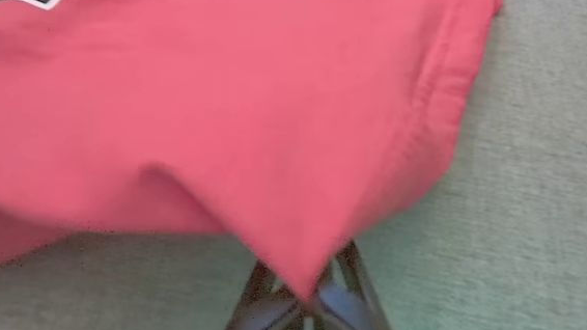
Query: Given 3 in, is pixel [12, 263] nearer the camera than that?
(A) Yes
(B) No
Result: B
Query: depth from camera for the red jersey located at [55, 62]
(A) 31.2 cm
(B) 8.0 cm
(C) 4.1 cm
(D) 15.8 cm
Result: D
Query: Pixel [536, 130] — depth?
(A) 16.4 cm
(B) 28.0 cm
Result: A
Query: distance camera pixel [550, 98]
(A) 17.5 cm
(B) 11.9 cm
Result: A
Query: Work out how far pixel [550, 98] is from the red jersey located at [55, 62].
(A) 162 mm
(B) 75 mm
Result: A
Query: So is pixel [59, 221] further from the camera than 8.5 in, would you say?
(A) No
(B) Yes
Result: A
